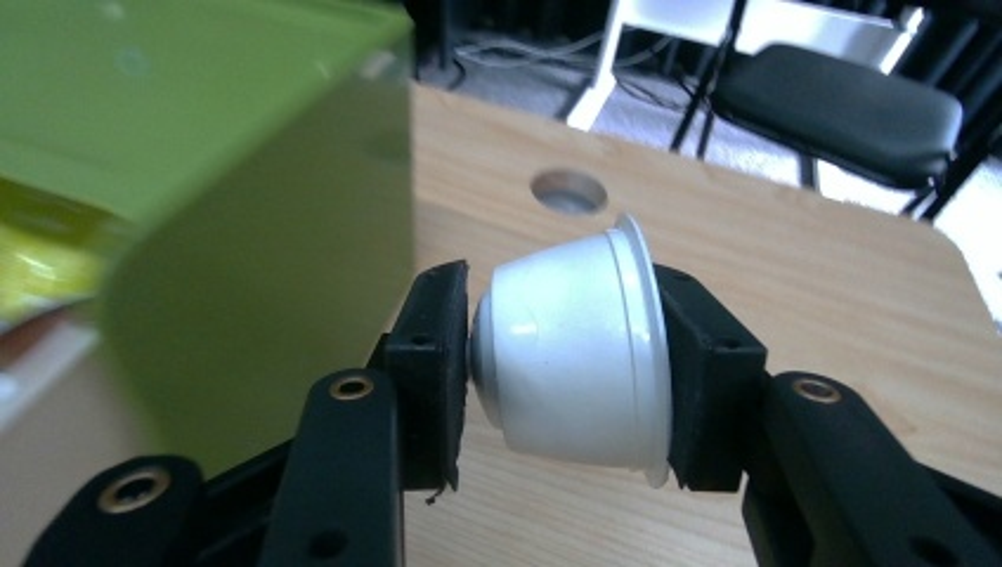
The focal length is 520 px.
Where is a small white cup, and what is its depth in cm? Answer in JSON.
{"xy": [568, 343], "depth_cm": 8.0}
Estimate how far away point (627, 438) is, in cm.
8.0
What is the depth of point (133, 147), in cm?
11.0
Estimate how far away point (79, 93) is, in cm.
12.5
